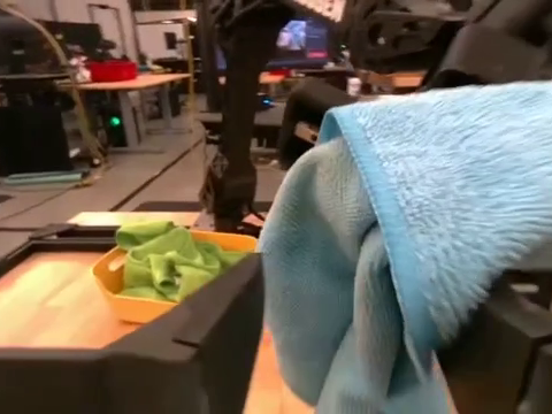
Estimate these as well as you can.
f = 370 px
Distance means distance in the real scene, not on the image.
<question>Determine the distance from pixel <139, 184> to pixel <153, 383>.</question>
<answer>396.8 cm</answer>
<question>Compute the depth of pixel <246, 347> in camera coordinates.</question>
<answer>8.5 cm</answer>
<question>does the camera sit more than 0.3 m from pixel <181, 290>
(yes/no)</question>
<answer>yes</answer>
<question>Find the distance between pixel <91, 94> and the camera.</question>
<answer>455.2 cm</answer>
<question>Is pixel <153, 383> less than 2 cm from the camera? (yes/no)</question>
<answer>no</answer>
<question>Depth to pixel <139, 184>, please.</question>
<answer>377.9 cm</answer>
